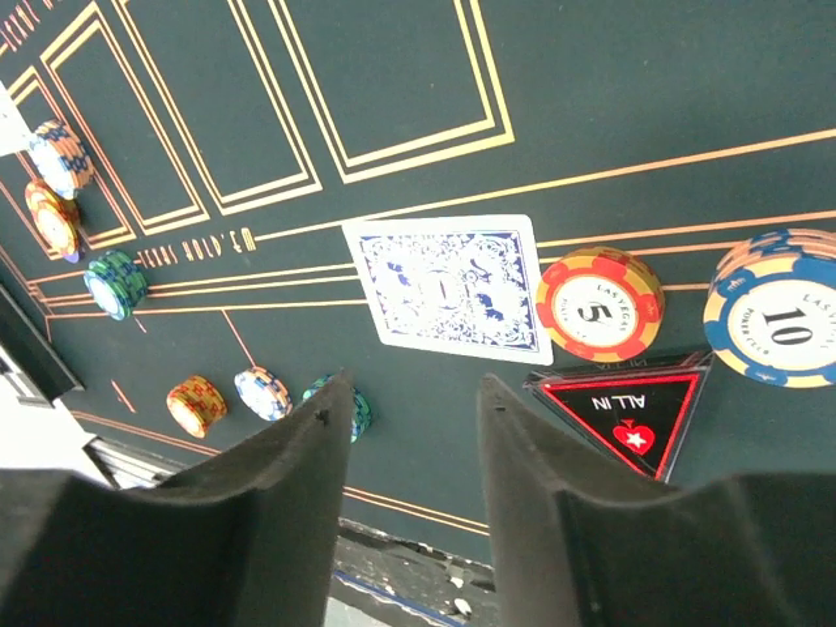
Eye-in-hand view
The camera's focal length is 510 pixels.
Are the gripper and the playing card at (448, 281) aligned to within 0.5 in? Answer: no
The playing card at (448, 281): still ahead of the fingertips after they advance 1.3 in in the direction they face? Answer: yes
